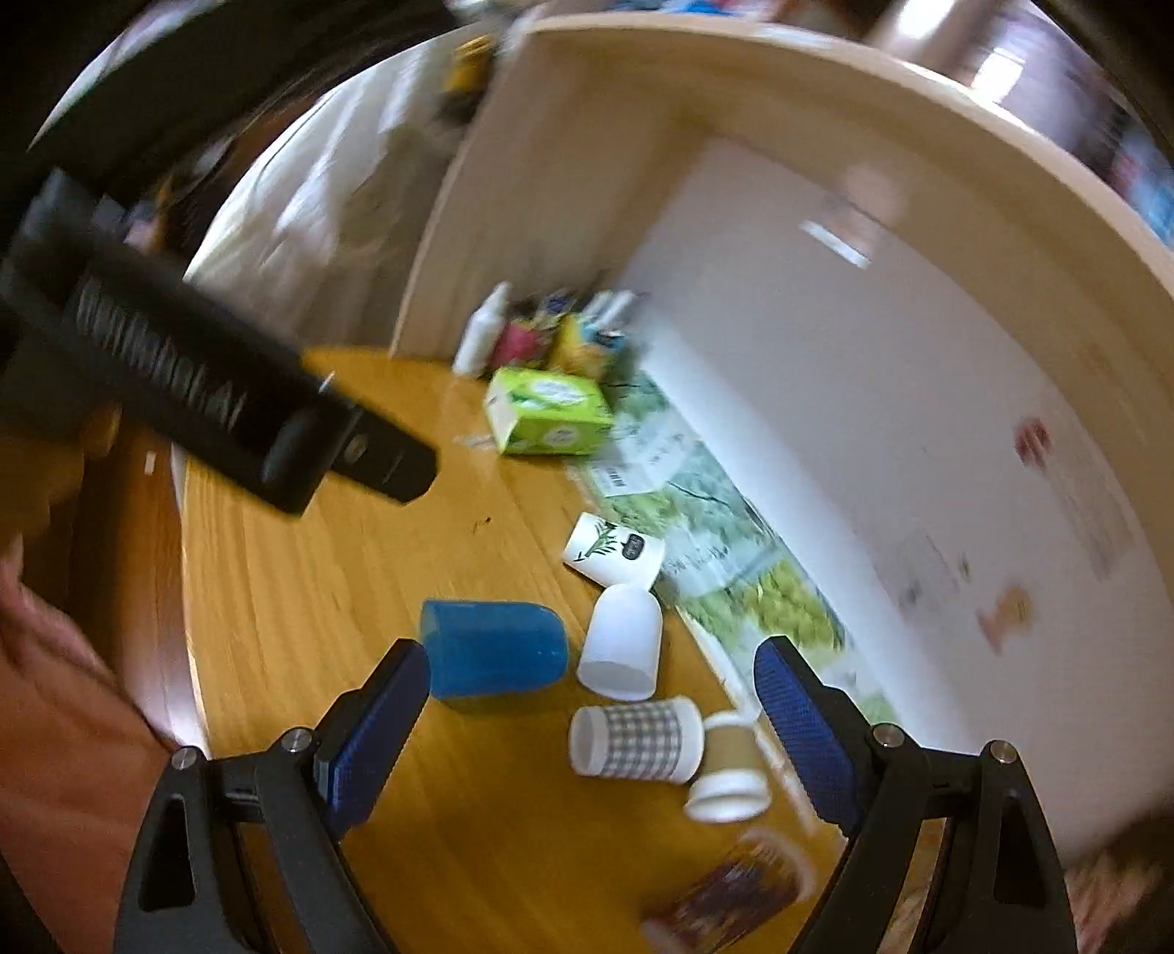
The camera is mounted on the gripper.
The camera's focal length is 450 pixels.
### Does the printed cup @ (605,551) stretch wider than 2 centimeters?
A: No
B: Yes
B

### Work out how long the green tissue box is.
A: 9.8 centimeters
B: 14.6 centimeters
B

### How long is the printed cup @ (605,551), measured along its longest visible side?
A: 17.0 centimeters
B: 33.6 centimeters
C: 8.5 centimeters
C

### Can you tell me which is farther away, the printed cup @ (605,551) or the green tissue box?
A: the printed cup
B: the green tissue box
B

